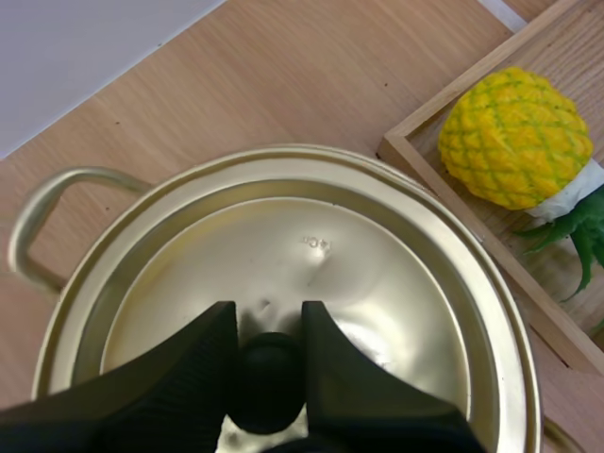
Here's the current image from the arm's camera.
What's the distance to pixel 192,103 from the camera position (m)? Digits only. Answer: 0.236
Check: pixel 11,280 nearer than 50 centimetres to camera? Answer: Yep
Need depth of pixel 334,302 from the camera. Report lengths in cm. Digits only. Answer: 13.6
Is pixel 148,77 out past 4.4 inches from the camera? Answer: Yep
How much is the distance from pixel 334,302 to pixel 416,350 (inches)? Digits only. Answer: 1.3
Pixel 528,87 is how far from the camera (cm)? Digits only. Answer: 16.0
